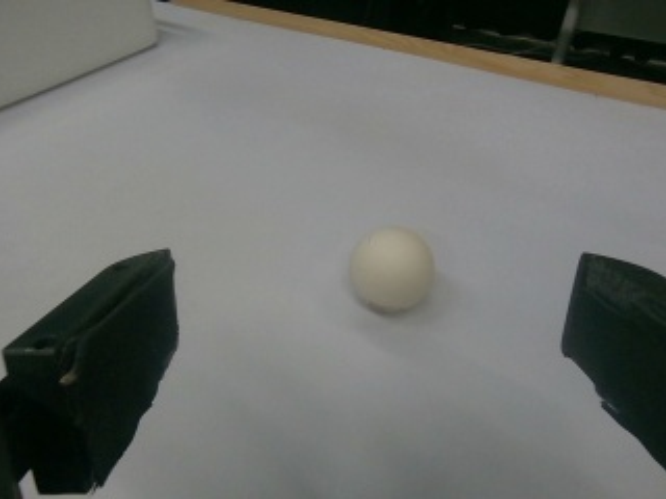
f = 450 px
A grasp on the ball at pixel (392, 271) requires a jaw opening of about 0.04 m.
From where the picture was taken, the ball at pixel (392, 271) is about 0.20 m away.
